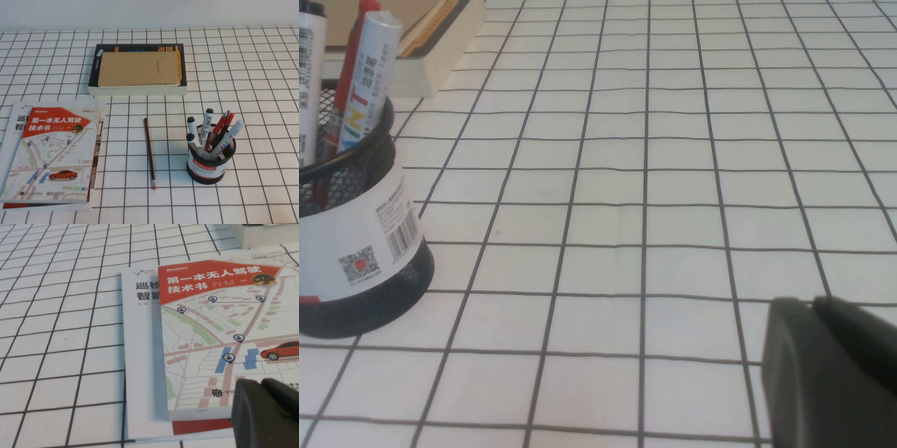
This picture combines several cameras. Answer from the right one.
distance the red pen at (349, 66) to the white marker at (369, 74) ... 1.0 in
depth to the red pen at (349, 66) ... 10.1 in
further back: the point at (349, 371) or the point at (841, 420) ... the point at (349, 371)
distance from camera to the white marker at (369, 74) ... 9.4 in
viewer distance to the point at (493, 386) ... 10.3 in
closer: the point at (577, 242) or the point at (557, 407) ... the point at (557, 407)
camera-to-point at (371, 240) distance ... 10.1 in
